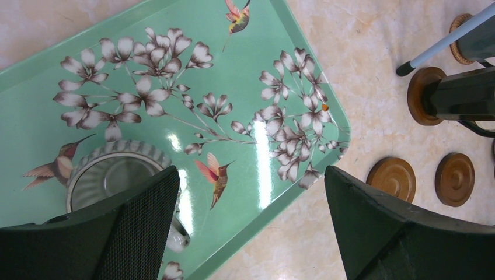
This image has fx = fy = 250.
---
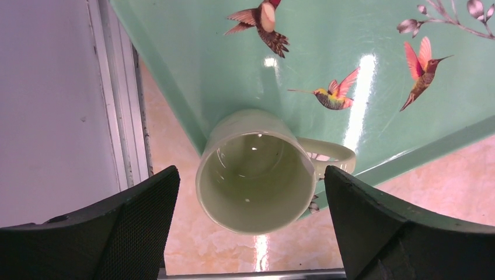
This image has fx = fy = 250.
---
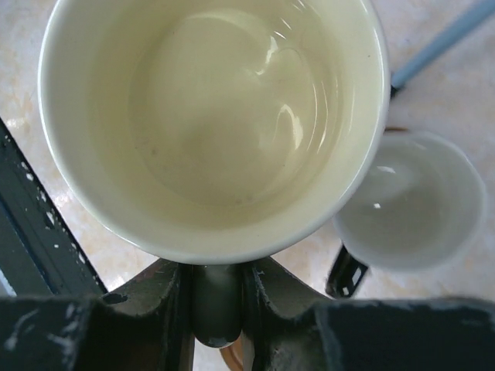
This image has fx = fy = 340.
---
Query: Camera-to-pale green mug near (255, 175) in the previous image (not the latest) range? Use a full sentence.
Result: Seen from the camera, the pale green mug near (255, 175) in the previous image (not the latest) lies at a depth of 10.9 inches.
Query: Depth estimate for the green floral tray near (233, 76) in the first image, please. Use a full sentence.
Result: The distance from the camera to the green floral tray near (233, 76) in the first image comes out to 12.9 inches.
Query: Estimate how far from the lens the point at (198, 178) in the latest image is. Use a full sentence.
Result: The point at (198, 178) in the latest image appears at a camera distance of 5.2 inches.
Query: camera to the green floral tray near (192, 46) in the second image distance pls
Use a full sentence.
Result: From the look of it, the green floral tray near (192, 46) in the second image is 9.1 inches from the camera.
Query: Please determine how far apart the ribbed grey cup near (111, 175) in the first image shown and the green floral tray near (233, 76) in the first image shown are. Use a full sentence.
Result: The ribbed grey cup near (111, 175) in the first image shown and the green floral tray near (233, 76) in the first image shown are 7.3 inches apart.
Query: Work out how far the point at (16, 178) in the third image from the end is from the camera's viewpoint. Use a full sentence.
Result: The distance from the camera to the point at (16, 178) in the third image from the end is 9.8 inches.
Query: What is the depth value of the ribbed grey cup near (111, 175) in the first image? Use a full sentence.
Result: From where the picture was taken, the ribbed grey cup near (111, 175) in the first image is about 10.8 inches away.
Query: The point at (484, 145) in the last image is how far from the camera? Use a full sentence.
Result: The z-distance from the camera to the point at (484, 145) in the last image is 11.6 inches.
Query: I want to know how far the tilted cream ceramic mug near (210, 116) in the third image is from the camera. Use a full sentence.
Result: Along the camera's viewing axis, the tilted cream ceramic mug near (210, 116) in the third image is 5.3 inches out.
